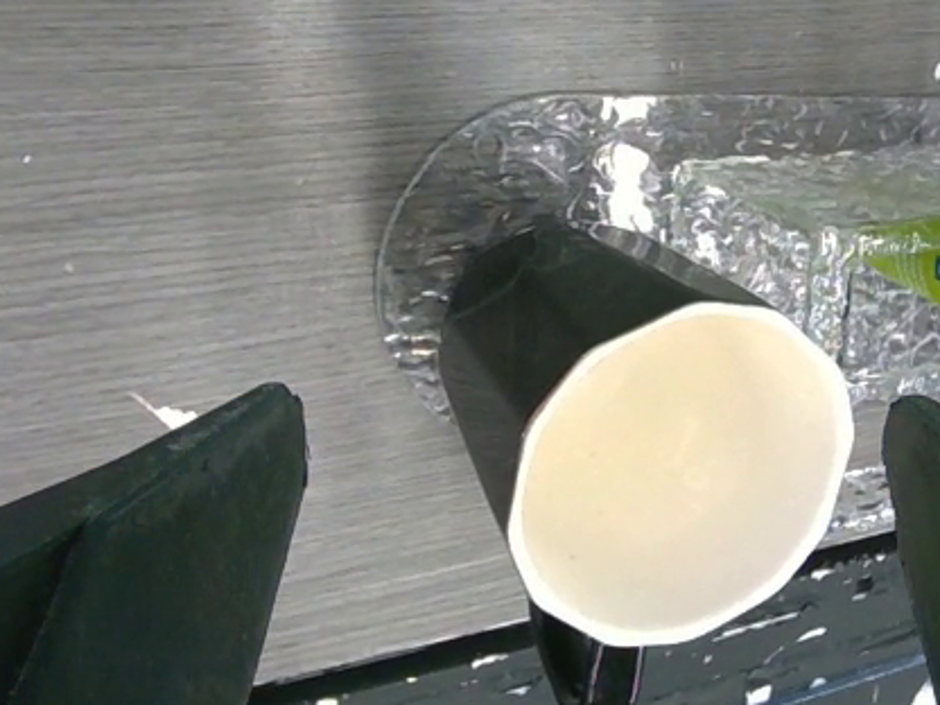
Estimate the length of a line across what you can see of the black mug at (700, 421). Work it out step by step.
Physical size ≈ 8.2 cm
Edges: (488, 498), (839, 372)
Size in pixels = √((839 − 488)² + (498 − 372)²) = 373 px
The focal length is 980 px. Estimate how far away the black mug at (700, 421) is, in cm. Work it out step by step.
Depth = focal length × physical size / size in pixels = 980 × 8.2 / 373 = 21.5 cm
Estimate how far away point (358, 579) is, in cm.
32.3
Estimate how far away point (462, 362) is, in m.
0.25
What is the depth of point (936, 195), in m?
0.28
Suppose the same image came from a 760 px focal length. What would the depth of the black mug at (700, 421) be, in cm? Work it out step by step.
Depth = focal length × physical size / size in pixels = 760 × 8.2 / 373 = 16.7 cm
